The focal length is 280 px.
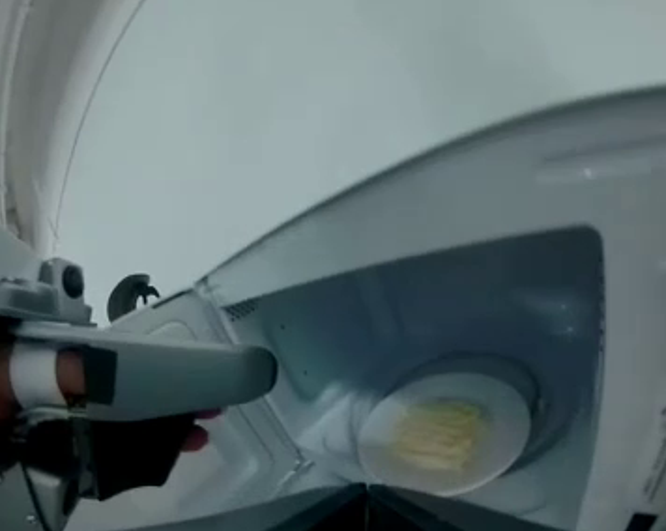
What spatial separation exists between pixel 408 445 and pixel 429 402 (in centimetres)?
5.4

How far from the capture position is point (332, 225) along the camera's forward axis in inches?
4.95

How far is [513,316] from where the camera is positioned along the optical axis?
325 millimetres

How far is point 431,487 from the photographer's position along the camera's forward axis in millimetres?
154

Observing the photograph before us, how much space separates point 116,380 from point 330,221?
0.105m

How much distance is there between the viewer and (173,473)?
0.697ft

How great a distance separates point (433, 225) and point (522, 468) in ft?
0.617

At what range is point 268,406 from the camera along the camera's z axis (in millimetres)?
275

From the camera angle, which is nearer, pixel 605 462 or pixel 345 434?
pixel 605 462

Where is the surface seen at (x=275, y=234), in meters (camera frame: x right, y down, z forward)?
(-0.031, -0.017, 0.156)

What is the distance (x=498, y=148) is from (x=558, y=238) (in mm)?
281

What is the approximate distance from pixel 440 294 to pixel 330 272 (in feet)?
0.991

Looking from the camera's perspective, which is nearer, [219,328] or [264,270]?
[264,270]

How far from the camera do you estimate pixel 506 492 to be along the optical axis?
5.01 inches

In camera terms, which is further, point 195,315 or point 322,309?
point 322,309

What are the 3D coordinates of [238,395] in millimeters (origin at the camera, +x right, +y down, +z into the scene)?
(-44, 56, 116)

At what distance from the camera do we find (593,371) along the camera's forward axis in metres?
0.191

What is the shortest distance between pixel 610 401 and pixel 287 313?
0.975ft

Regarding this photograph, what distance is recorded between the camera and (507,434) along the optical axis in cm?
16.2

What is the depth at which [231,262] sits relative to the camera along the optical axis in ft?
0.678

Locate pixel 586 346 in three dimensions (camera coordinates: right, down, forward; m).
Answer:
(0.279, 0.074, 0.231)

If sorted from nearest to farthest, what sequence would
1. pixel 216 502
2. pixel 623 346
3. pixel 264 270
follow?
pixel 623 346, pixel 264 270, pixel 216 502

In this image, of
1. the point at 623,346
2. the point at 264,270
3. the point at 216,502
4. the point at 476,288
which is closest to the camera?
the point at 623,346
